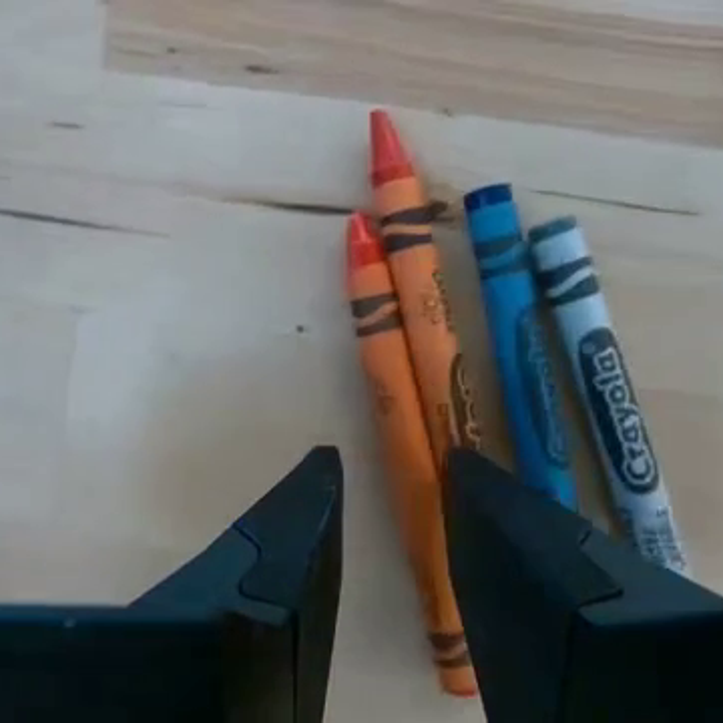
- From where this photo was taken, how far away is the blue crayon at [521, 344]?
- Around 10.8cm.
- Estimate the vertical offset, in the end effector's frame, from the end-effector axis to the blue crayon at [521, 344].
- Move the gripper 2.2cm up.
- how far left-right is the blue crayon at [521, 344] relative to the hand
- Roughly 2.0cm to the right.
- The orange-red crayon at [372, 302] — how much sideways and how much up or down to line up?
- Move 0.5cm to the left and 2.8cm up.
